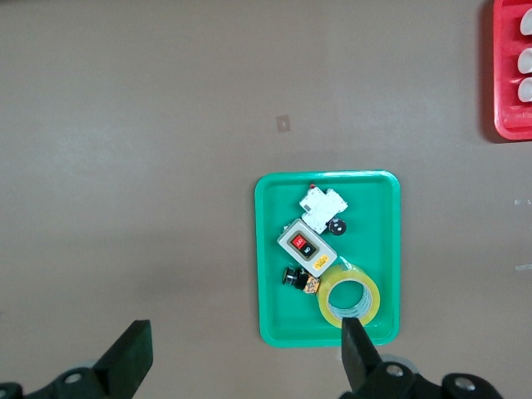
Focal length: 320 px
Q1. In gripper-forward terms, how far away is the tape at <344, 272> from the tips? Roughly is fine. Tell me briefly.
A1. Roughly 40 cm ahead of the tips.

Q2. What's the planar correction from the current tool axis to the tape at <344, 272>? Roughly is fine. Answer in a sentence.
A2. The gripper should go 15 cm right and 10 cm down.

